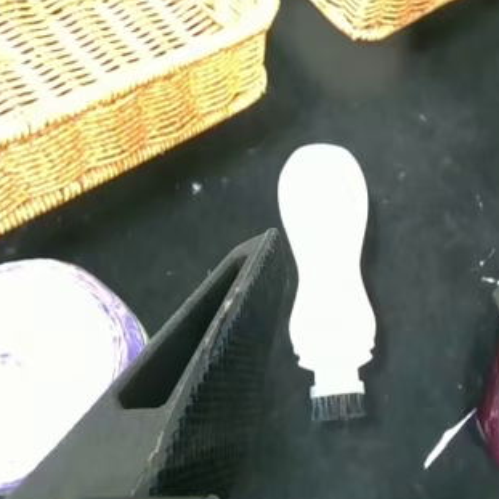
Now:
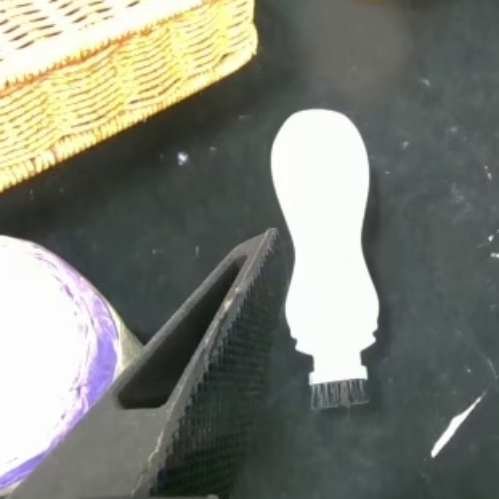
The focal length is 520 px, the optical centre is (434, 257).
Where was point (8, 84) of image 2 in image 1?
[48, 124]
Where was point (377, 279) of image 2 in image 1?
[375, 300]
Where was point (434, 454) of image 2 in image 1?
[426, 466]
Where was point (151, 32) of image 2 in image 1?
[173, 76]
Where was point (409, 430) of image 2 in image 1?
[403, 443]
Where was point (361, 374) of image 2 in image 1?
[359, 388]
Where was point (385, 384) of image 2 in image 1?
[381, 398]
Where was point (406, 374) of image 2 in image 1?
[401, 390]
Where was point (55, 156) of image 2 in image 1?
[81, 186]
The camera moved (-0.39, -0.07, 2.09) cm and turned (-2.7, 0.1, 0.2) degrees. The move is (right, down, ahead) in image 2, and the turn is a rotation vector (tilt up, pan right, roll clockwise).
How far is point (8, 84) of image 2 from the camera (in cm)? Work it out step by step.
In image 1: (48, 124)
Lens distortion: too large to triangulate
Depth: about 19.0 cm
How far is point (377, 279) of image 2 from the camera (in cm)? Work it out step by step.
In image 1: (375, 300)
Lens distortion: small
With the camera's turn undone = (375, 300) rotated by (2.7, -0.1, -0.2) degrees = (374, 276)
Disparity in x = 374 - 377 = -3 px, too small to triangulate
Depth: about 27.2 cm
